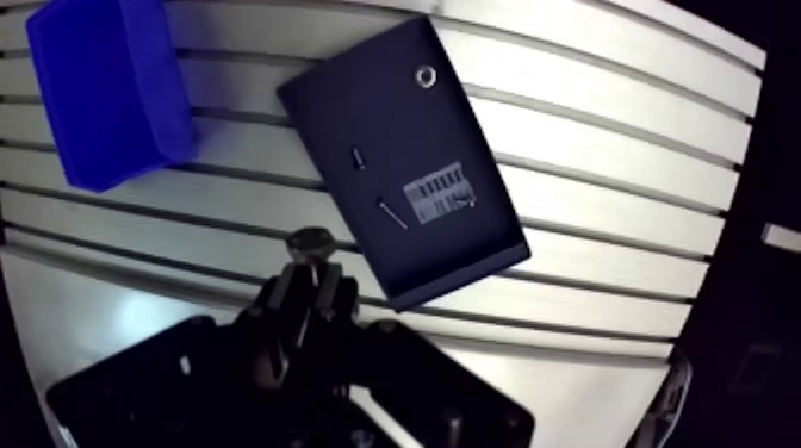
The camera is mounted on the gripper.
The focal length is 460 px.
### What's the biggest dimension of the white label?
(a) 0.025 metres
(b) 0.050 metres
b

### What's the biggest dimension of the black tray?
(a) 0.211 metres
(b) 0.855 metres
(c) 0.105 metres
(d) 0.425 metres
a

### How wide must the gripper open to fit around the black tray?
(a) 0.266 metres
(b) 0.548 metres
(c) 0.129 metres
c

